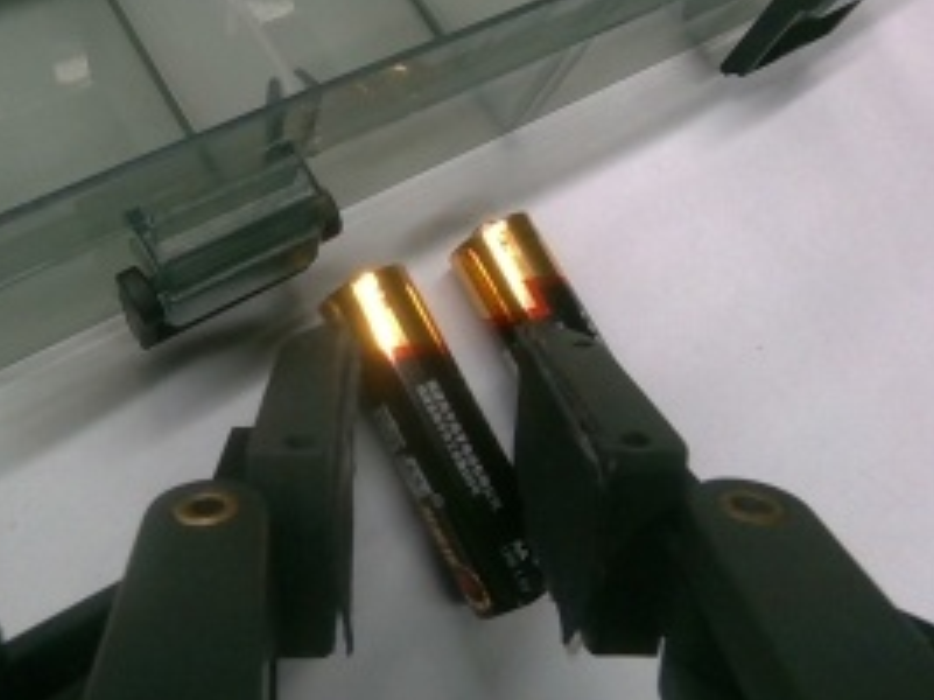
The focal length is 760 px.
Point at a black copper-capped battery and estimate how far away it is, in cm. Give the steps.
Position in the image: (435, 446)
Edge pixels: (357, 276), (520, 602)
Size in pixels = sqrt((520 - 357)**2 + (602 - 276)**2) = 364 px
Actual size ~ 4.8 cm
Distance = focal length * actual size / size in pixels = 760 * 4.8 / 364 = 10.0 cm
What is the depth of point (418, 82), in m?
0.087
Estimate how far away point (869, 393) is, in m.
0.135
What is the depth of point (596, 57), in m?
0.117
